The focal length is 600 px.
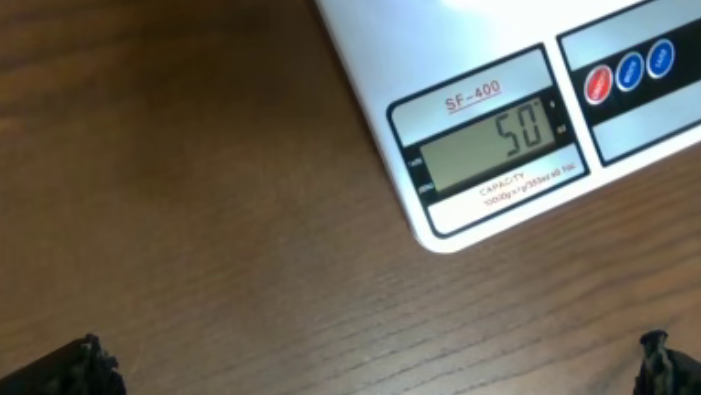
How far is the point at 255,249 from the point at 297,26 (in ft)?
0.299

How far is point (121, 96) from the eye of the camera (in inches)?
9.24

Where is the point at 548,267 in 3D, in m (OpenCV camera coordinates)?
(0.082, 0.029, 0.244)

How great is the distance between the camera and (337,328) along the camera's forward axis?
9.38 inches

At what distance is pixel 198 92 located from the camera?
23.7cm

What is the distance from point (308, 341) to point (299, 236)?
41 mm

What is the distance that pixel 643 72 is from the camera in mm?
229

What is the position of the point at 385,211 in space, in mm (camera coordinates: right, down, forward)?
(14, 5, 240)

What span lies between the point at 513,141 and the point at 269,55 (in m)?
0.102

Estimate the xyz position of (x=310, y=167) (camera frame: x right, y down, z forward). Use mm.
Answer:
(-16, -12, 239)

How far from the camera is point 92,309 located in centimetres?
23.3

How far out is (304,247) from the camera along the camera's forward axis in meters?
0.238

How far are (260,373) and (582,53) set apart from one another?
0.581ft

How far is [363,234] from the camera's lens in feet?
0.786

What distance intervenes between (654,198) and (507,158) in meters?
0.074

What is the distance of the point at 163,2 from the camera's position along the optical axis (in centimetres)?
23.6

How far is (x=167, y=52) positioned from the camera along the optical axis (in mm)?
236

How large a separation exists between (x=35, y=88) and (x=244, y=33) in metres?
0.082
